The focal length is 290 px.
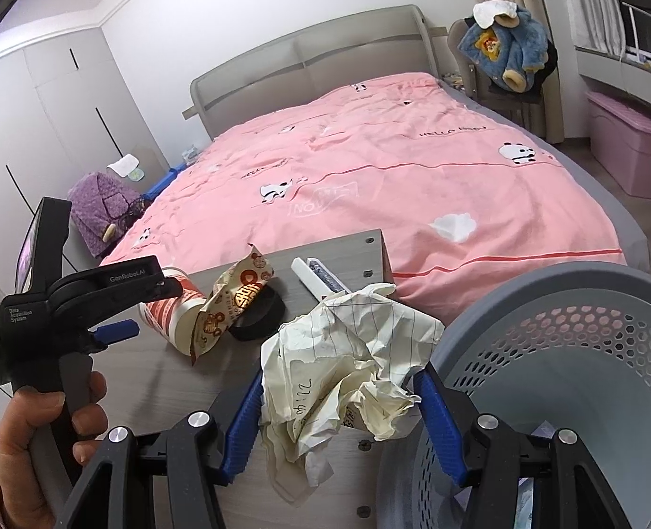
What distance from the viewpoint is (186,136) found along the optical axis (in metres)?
2.34

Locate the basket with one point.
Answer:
(594,300)

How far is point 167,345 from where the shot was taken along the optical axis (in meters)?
0.28

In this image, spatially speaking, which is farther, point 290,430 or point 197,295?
point 197,295

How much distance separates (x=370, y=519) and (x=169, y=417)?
193mm

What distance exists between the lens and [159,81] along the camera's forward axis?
194.8cm

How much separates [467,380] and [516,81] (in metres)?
1.34

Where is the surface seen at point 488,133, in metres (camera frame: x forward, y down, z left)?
(0.607, -0.348, -0.409)

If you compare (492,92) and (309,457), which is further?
(492,92)

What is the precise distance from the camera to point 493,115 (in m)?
0.87

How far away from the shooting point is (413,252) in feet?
1.22

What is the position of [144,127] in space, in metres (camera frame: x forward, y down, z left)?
(2.203, -1.374, 1.771)

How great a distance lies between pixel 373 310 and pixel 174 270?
24.3 cm

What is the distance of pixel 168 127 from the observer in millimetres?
2268

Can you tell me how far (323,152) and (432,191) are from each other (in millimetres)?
435

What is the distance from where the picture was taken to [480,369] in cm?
18.6

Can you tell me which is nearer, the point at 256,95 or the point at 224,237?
the point at 224,237

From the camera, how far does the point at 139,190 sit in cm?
179.8
